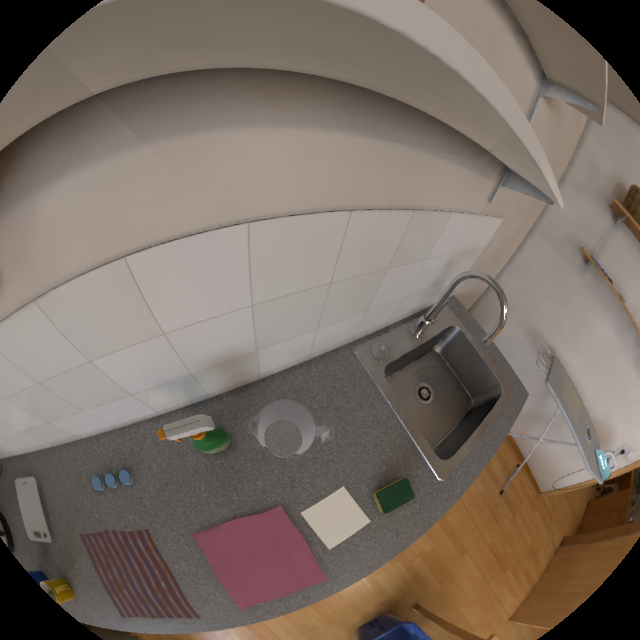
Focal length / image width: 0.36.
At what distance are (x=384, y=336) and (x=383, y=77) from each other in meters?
0.732

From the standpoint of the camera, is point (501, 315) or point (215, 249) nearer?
point (215, 249)

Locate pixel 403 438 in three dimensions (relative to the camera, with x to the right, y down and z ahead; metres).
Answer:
(0.233, 0.331, 0.564)

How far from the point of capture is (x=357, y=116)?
0.192 metres

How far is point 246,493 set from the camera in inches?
16.50

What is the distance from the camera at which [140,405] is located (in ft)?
1.311

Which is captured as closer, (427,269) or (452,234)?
(452,234)

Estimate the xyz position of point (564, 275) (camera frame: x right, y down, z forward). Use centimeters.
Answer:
(156.5, -28.5, 87.8)

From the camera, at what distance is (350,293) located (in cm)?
49.1

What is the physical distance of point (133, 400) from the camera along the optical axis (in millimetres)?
372

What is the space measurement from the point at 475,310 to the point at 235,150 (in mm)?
1987

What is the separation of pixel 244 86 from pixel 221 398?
624 mm

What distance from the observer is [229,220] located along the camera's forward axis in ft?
0.766

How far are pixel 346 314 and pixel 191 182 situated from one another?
445 mm

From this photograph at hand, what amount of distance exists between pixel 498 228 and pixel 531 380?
1385mm

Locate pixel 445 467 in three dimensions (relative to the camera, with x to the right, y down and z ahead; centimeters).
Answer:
(36.6, 43.0, 51.5)

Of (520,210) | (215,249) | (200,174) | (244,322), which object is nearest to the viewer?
(200,174)

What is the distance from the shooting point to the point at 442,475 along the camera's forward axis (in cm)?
49.9

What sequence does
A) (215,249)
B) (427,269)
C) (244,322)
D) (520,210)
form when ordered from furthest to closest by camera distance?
(520,210) > (427,269) > (244,322) > (215,249)

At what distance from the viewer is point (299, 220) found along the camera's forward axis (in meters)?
0.280

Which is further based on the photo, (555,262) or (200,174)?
(555,262)

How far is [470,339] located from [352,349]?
0.547m

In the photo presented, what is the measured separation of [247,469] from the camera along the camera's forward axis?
0.456m
